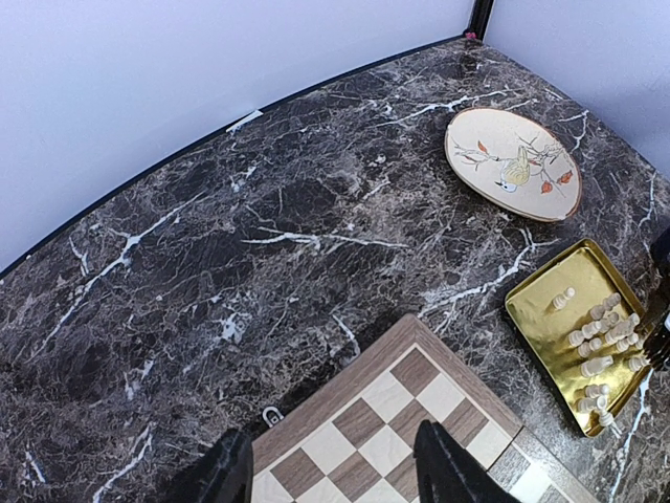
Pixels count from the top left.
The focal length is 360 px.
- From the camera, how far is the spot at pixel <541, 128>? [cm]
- 43 centimeters
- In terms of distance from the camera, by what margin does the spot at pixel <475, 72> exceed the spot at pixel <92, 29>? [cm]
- 29 centimeters
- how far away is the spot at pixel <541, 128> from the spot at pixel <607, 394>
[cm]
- 36 centimeters
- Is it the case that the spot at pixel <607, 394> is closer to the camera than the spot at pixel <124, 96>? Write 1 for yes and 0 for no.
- 1
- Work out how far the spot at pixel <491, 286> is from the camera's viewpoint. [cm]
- 34 centimeters
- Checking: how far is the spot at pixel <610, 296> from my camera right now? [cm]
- 29 centimeters
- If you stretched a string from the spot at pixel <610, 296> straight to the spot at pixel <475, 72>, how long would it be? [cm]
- 45 centimeters
